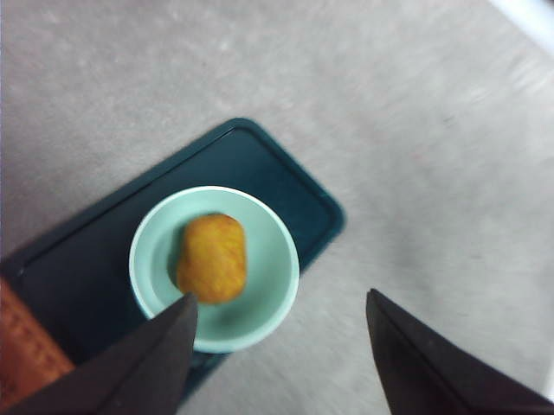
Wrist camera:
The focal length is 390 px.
1. Depth reading at the golden oval fruit @ (212,258)? Give it in meters.
0.301 m
2. farther from camera: pixel (364,225) or pixel (257,399)?
Pixel (364,225)
3. Say the depth of pixel (140,227). Give it in meters.
0.280 m
